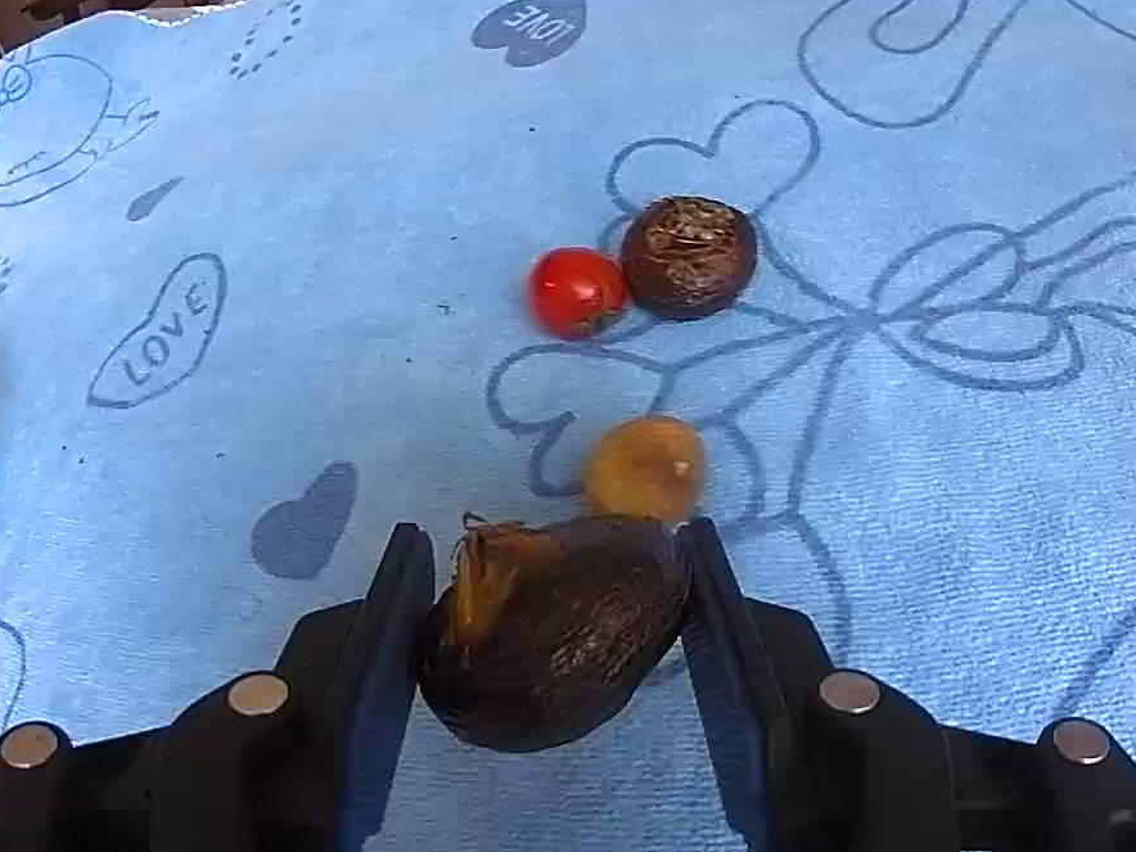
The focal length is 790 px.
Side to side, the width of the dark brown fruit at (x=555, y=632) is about 3.4 cm.
